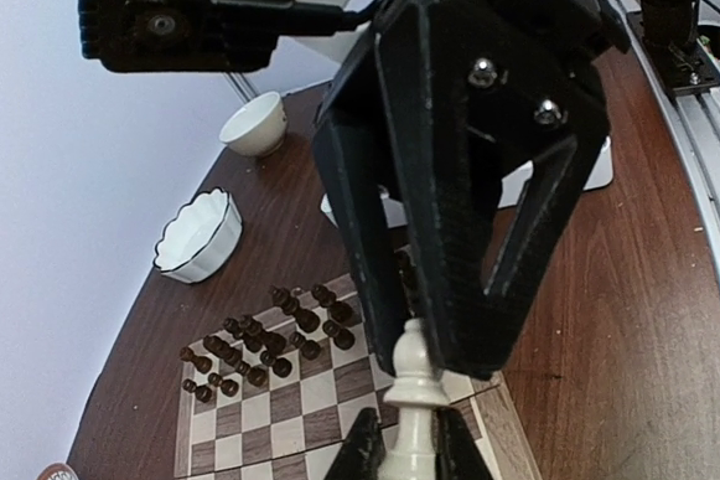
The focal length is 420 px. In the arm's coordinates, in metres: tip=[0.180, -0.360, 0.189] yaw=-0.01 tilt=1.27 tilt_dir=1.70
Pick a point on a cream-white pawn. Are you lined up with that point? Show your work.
Cream-white pawn: at (407, 471)
Going straight down, the gripper lands at: (410, 426)
Error right in the image ≈ 0.008 m
Error up in the image ≈ -0.016 m
Image right, in the arm's axes = (cos(yaw), sin(yaw)) = (cos(-0.01), sin(-0.01)) = (1.000, -0.010)
Image up, in the arm's axes = (-sin(yaw), cos(yaw)) = (0.010, 1.000)
Move = error right · image right + error up · image up = 0.008 · (1.000, -0.010) + (-0.016) · (0.010, 1.000) = (0.008, -0.016) m
Goal = tip + move = (0.180, -0.360) + (0.008, -0.016) = (0.188, -0.376) m
Length of the move = √(0.008² + (-0.016)²) = 0.018 m
Lined up (within 0.02 m)? 0.018 < 0.02, so yes
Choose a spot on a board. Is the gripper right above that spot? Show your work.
Board: at (265, 440)
Going straight down, the gripper lands at: (410, 426)
Error right in the image ≈ -0.183 m
Error up in the image ≈ 0.045 m (measured in the arm's xy plane; from this camera angle, the point appears below the landing spot)
Image right, in the arm's axes = (cos(yaw), sin(yaw)) = (cos(-0.01), sin(-0.01)) = (1.000, -0.010)
Image up, in the arm's axes = (-sin(yaw), cos(yaw)) = (0.010, 1.000)
Move = error right · image right + error up · image up = -0.183 · (1.000, -0.010) + 0.045 · (0.010, 1.000) = (-0.183, 0.047) m
Goal = tip + move = (0.180, -0.360) + (-0.183, 0.047) = (-0.003, -0.313) m
Length of the move = √((-0.183)² + 0.047²) = 0.189 m
Lined up (within 0.02 m)? 0.189 ≥ 0.02, so no
